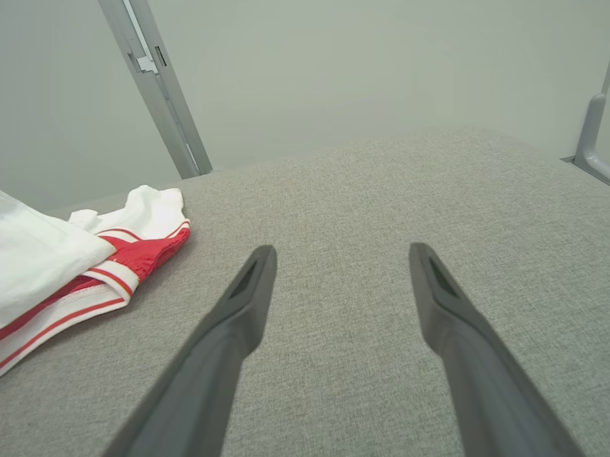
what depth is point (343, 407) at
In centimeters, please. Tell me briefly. The camera sees point (343, 407) at a depth of 17.2 cm.
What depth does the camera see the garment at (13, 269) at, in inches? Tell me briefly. From the viewpoint of this photo, the garment at (13, 269) is 9.8 in away.
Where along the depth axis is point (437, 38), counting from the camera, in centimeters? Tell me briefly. The range from the camera to point (437, 38) is 66.0 cm.
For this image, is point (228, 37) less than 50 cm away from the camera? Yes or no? No.
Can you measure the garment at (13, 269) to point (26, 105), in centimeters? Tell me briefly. Between the garment at (13, 269) and point (26, 105), the distance is 58.0 cm.
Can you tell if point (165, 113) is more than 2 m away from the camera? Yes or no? No.
